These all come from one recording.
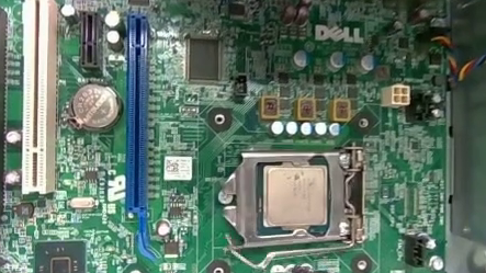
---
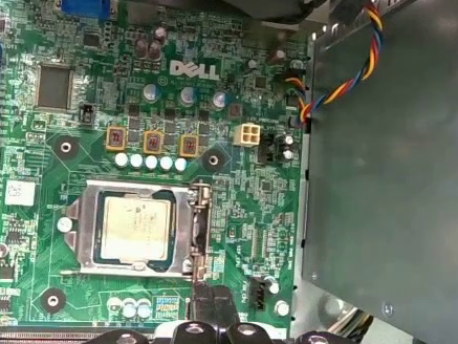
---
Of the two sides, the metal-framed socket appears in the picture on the left.
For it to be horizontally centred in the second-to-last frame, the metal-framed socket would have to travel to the left.
